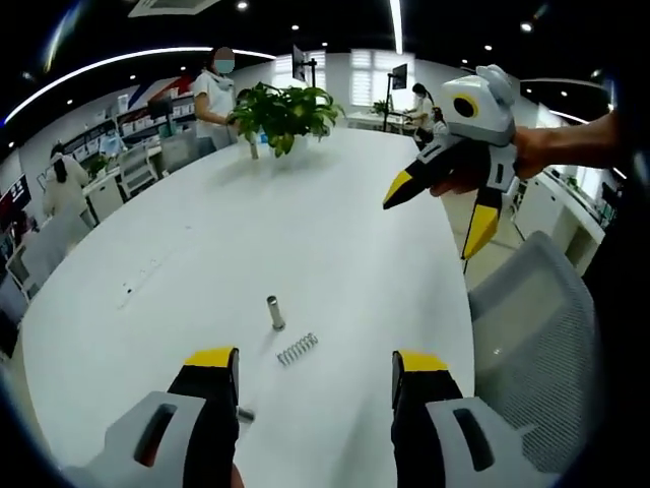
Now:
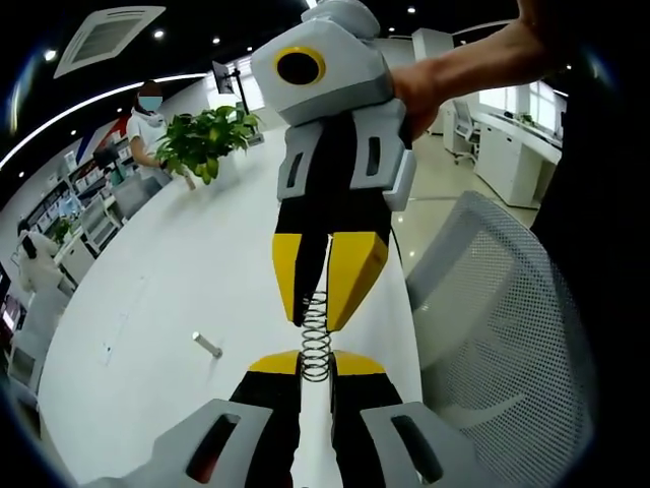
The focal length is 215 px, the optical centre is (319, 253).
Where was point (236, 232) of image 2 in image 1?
[306, 210]
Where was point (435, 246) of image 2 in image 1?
[503, 271]
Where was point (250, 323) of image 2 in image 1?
[321, 302]
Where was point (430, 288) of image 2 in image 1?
[490, 304]
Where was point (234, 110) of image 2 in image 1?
[322, 94]
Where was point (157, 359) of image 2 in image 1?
[194, 316]
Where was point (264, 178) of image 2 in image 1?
[334, 169]
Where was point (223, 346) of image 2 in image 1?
[286, 319]
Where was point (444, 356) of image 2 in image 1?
[487, 372]
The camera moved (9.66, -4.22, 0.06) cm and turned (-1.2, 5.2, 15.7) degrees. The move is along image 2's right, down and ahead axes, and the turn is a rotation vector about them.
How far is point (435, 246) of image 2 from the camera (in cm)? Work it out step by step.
In image 1: (503, 271)
Lens distortion: too large to triangulate
Depth by eye ≈ 26.1 cm
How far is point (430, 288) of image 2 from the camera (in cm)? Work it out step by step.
In image 1: (490, 304)
Lens distortion: too large to triangulate
Depth by eye ≈ 28.2 cm
